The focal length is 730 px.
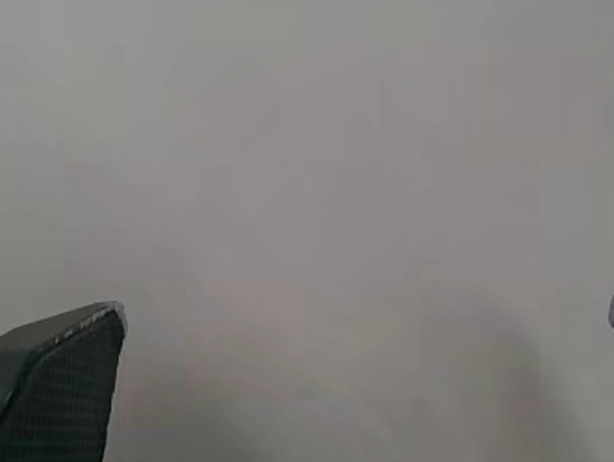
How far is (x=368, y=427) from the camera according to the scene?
0.380ft

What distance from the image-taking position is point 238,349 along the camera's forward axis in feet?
0.378

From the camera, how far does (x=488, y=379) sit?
0.398 feet

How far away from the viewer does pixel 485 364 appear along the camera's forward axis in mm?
123

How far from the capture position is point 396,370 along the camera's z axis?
12.1 centimetres

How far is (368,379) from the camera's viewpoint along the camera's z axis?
120mm

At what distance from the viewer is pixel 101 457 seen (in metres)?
0.087
